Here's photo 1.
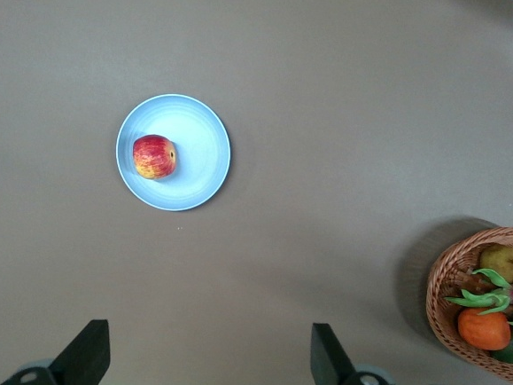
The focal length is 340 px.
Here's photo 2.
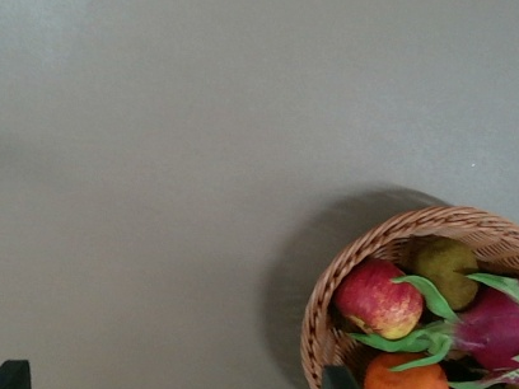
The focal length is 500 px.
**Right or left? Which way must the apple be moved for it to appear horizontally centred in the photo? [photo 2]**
left

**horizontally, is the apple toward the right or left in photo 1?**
left

